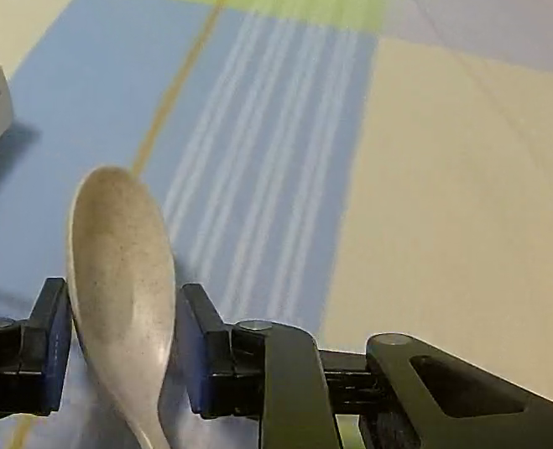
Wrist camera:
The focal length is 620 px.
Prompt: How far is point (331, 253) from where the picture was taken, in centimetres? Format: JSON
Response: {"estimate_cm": 21}

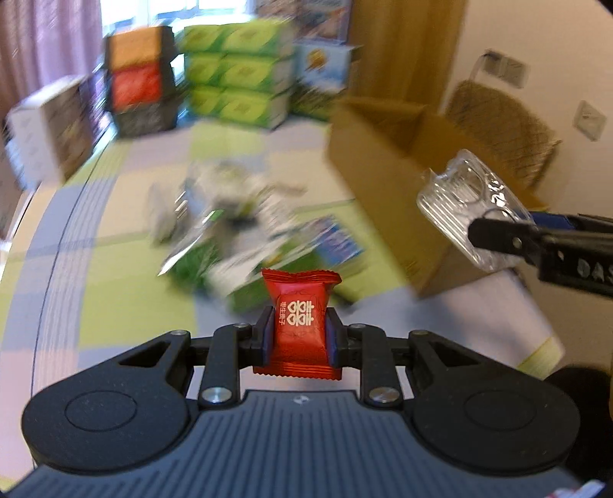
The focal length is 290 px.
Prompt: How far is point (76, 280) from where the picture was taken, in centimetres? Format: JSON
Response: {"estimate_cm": 29}

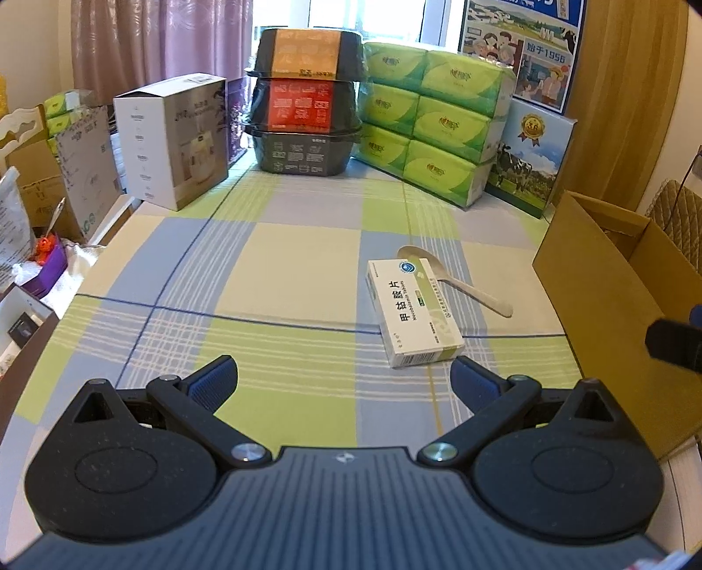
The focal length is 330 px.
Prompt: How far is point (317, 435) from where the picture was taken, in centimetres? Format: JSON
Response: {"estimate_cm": 23}

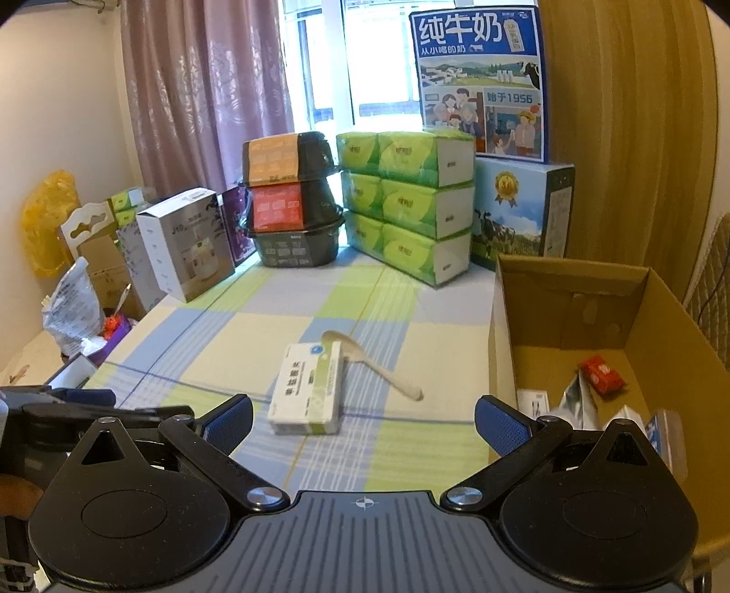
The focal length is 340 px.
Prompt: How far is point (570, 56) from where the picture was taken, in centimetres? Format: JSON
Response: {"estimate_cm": 41}

